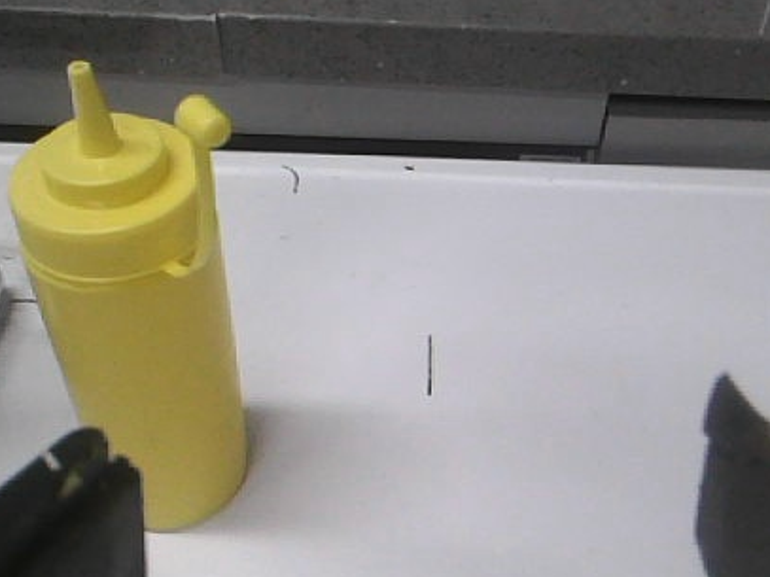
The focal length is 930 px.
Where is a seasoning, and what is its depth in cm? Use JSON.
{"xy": [135, 322], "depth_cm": 29.4}
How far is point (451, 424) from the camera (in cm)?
42.1
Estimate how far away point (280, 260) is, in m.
0.498
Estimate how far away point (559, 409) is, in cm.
42.9
